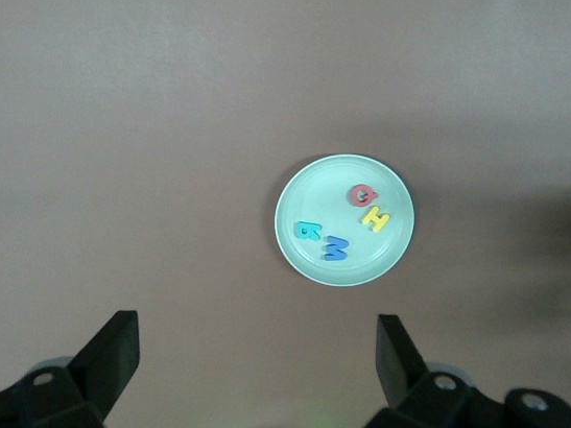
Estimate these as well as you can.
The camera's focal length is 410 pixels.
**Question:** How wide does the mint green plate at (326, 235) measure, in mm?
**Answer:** 200 mm

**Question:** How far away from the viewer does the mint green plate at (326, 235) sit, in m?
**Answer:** 0.61 m

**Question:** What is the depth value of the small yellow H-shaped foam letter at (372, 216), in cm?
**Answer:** 59 cm

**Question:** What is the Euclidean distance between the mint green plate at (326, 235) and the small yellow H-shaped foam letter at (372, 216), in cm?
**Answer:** 7 cm

